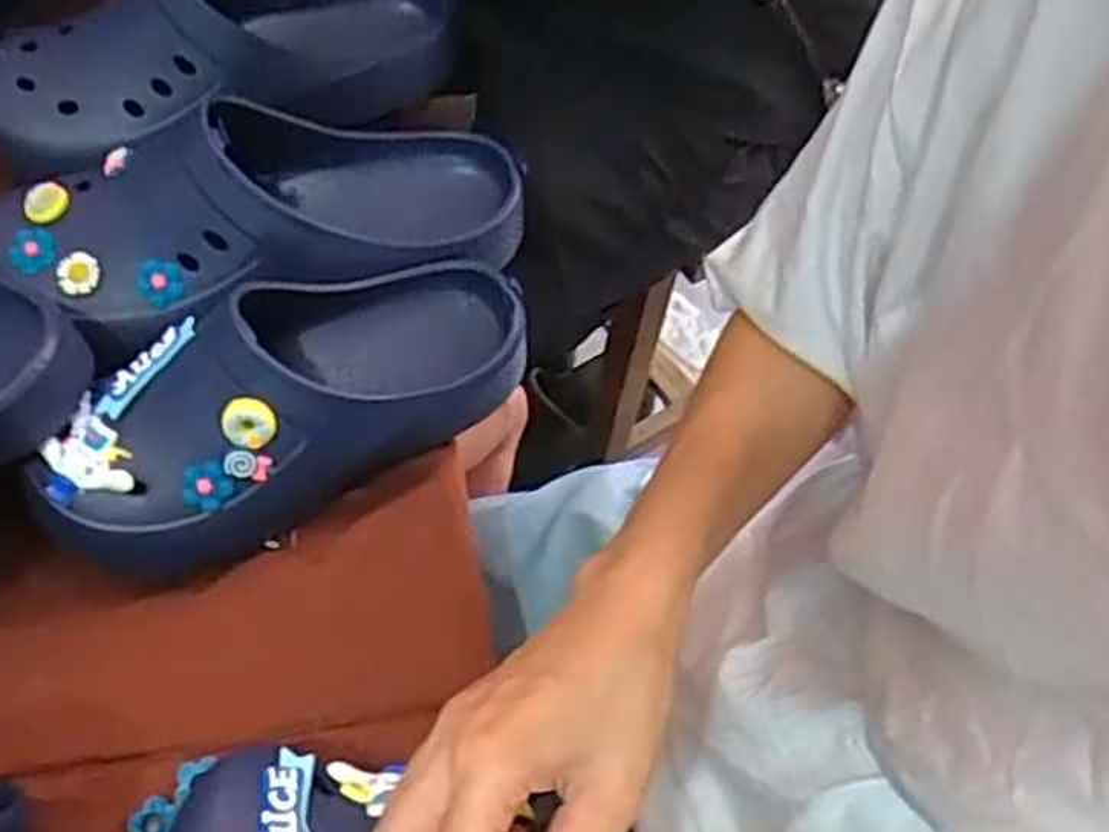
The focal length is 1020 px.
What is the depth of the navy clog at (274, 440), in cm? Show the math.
Endpoints: (47, 528), (504, 276)
True size ≈ 25.8 cm
Size in the image = √((504 − 47)² + (528 − 276)²) = 522 px
Depth = focal length × true size ÷ size in the image = 1020 × 25.8 ÷ 522 = 50.4 cm
